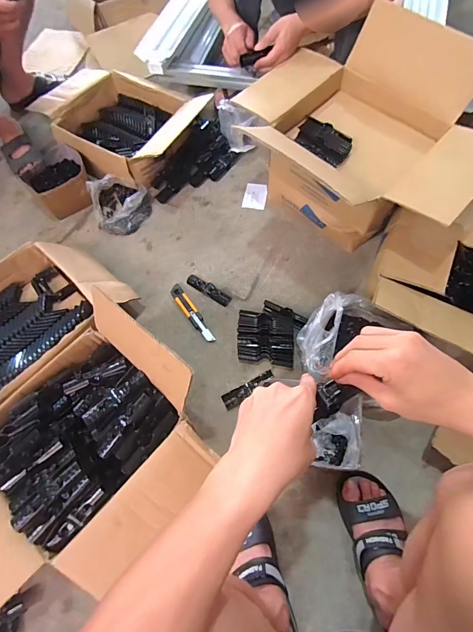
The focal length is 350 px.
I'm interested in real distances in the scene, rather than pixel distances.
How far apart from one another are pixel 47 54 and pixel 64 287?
3.812 feet

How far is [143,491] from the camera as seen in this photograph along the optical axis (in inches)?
24.43

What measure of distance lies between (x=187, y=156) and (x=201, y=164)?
0.053m

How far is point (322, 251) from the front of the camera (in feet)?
3.111

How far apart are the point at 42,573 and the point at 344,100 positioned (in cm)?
123.2

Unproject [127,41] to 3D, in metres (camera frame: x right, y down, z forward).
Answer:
(-0.413, -1.044, 1.342)

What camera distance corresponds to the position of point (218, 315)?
89.5 cm

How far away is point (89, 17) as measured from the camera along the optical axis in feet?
4.704

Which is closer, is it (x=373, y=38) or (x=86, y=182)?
(x=373, y=38)

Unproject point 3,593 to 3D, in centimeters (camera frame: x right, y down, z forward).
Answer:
(-36.5, 43.5, 56.0)

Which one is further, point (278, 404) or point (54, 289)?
point (54, 289)

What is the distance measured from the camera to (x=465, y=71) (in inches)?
28.09

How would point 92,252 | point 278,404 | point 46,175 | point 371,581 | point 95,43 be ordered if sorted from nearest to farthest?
1. point 278,404
2. point 371,581
3. point 92,252
4. point 46,175
5. point 95,43

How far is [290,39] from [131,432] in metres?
0.970

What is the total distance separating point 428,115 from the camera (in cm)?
79.3

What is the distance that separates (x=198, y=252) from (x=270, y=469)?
0.768m

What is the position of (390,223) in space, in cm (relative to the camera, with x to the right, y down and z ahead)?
(37.2, -22.4, 84.7)

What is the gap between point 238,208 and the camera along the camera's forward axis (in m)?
1.038

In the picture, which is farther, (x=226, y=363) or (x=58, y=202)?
(x=58, y=202)

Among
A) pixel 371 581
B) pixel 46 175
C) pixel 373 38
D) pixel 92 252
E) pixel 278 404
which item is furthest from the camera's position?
pixel 46 175

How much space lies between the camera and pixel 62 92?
1126 mm

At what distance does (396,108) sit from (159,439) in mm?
910

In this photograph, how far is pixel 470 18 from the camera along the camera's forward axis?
1186 millimetres
